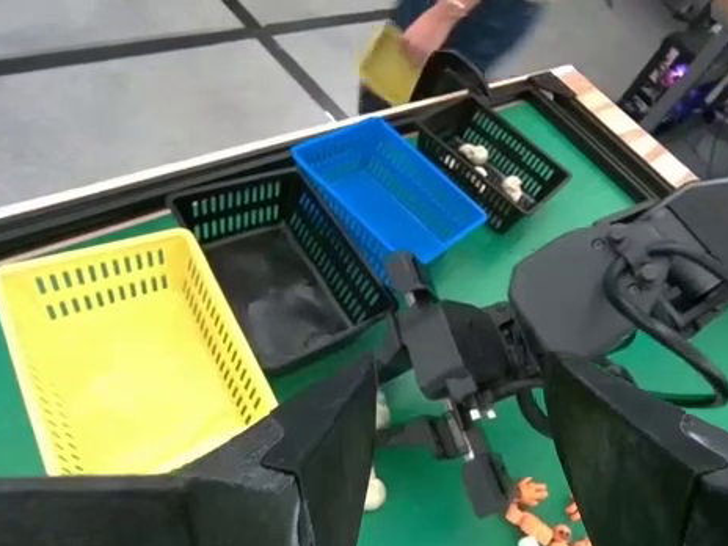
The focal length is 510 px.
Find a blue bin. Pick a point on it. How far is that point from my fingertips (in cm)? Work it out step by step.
Where the fingertips would meet: at (461, 378), depth ~ 11.0 cm
Blue bin: at (400, 206), depth ~ 52.4 cm
Ahead = object depth - fingertip depth = 52.4 - 11.0 = 41.4 cm
Right of the fingertips ~ -2.4 cm
Down from the fingertips ~ -10.5 cm
Distance = sqrt(ahead**2 + right**2 + down**2) = sqrt(41.4**2 + (-2.4)**2 + (-10.5)**2) = 42.8 cm
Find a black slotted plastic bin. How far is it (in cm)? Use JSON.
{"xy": [306, 295], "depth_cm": 42.3}
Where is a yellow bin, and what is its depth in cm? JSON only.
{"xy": [143, 383], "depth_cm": 33.5}
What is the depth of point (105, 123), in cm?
147.9
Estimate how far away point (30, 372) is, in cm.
27.0
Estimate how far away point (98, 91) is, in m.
1.54
